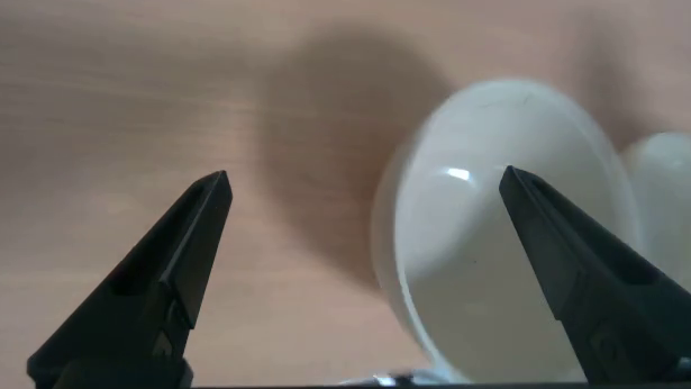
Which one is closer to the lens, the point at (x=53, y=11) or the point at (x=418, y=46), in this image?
point at (x=53, y=11)

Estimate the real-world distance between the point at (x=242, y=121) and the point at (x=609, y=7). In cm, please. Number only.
32.3

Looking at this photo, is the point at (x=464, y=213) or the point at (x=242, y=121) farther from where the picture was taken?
point at (x=464, y=213)

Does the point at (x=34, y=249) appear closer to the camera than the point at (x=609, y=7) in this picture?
yes

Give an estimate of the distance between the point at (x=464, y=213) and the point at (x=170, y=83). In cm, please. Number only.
18.6

